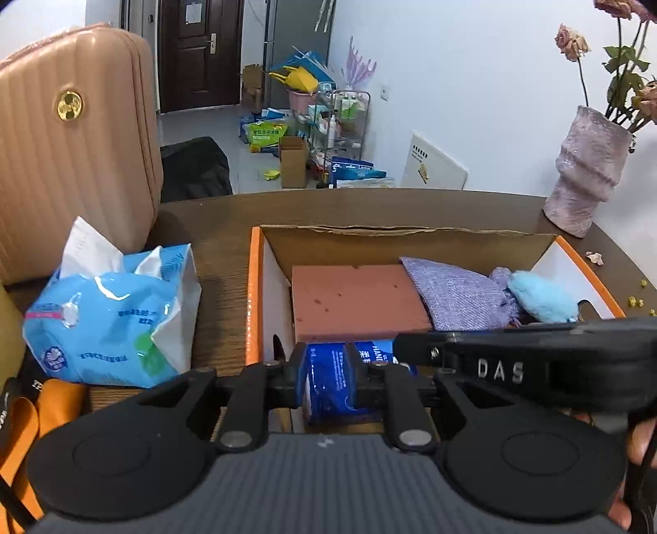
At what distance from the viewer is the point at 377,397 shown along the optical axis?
0.302 feet

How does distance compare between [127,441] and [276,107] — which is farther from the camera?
[276,107]

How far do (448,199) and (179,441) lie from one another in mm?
479

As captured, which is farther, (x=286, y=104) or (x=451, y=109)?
(x=286, y=104)

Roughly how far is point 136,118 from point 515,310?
15.10 inches

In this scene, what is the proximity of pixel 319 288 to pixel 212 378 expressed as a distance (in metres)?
0.149

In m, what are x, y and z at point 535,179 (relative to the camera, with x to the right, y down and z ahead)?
(0.611, -0.276, 0.717)

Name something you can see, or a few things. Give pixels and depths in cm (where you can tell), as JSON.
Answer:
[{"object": "orange-rimmed cardboard box", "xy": [255, 288], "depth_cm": 17.3}, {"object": "small blue tissue pack", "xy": [329, 390], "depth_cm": 17.7}, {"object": "open light blue tissue bag", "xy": [111, 316], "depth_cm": 15.8}, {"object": "purple vase", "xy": [587, 181]}, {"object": "wooden table", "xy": [222, 230], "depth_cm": 32.7}, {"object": "beige suitcase", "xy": [74, 144]}]

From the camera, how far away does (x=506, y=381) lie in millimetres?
83

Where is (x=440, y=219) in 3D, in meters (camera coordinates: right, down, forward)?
(0.156, -0.075, 0.399)

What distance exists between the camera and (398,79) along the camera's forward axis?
1318 millimetres

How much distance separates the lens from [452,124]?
3.379ft

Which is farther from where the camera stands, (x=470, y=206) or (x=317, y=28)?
(x=317, y=28)

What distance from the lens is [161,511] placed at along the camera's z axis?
0.034 meters

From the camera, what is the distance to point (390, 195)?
42.9 centimetres

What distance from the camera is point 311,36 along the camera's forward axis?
2054mm

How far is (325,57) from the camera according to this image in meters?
2.212

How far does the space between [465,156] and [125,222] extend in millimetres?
1108
